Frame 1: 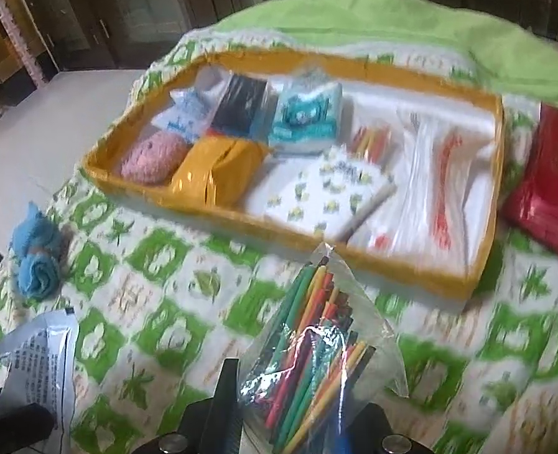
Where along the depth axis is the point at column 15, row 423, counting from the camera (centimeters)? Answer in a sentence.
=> The point at column 15, row 423 has a depth from the camera of 12.6 centimetres.
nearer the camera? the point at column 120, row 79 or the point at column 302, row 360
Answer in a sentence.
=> Looking at the point at column 120, row 79 and the point at column 302, row 360, the camera sits closer to the point at column 302, row 360.
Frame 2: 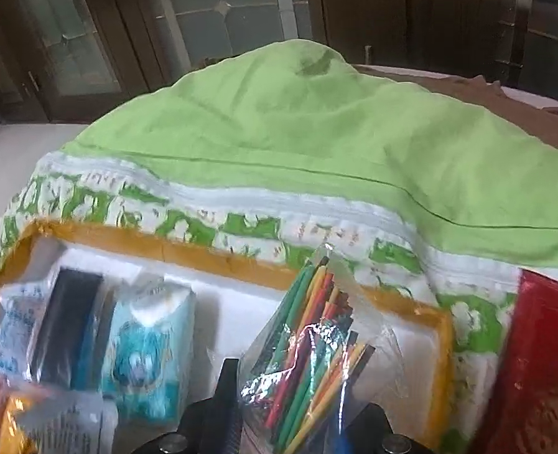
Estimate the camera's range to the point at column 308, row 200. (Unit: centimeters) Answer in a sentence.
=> In camera coordinates, the point at column 308, row 200 has a depth of 21.7 centimetres.
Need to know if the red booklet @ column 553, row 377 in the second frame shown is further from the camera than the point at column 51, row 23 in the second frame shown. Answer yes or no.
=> No.
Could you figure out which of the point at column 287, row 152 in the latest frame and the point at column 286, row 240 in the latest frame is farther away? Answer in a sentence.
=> Between the point at column 287, row 152 in the latest frame and the point at column 286, row 240 in the latest frame, the one lying at greater depth is the point at column 287, row 152 in the latest frame.
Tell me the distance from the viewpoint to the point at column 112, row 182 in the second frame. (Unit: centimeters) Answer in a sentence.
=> The distance from the camera to the point at column 112, row 182 in the second frame is 27.9 centimetres.
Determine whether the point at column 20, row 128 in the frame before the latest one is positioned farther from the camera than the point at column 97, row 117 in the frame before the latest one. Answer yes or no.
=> Yes.
